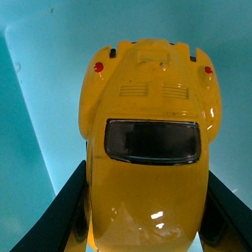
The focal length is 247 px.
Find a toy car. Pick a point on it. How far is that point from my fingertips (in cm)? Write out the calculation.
Where the fingertips would meet: at (135, 161), depth ~ 10.2 cm
Toy car: at (147, 144), depth ~ 6.7 cm
Ahead = object depth - fingertip depth = 6.7 - 10.2 = -3.5 cm
Right of the fingertips ~ 0.0 cm
Down from the fingertips ~ -1.2 cm
Total distance = sqrt(ahead**2 + right**2 + down**2) = sqrt((-3.5)**2 + 0.0**2 + (-1.2)**2) = 3.7 cm
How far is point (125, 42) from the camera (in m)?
0.078
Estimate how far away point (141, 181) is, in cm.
6.7
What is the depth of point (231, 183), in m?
0.170
